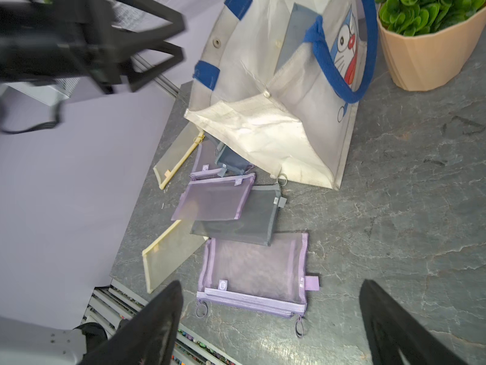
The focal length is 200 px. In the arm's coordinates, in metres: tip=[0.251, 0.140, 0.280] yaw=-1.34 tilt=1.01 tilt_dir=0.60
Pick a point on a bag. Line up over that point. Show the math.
Bag: at (282, 114)
Going straight down, the gripper lands at: (360, 288)
Offset right in the picture ≈ -0.025 m
Offset up in the picture ≈ 0.164 m
Picture right, in the arm's axes = (cos(yaw), sin(yaw)) = (cos(-1.34), sin(-1.34)) = (0.229, -0.973)
Picture up, in the arm's axes = (-sin(yaw), cos(yaw)) = (0.973, 0.229)
Move = offset right × picture right + offset up × picture up = -0.025 × (0.229, -0.973) + 0.164 × (0.973, 0.229) = (0.154, 0.062) m
New position = tip + move = (0.251, 0.140) + (0.154, 0.062) = (0.405, 0.202) m
Distance to move = √(0.154² + 0.062²) = 0.166 m
Lined up before the move (within 0.02 m)? 0.166 ≥ 0.02, so no
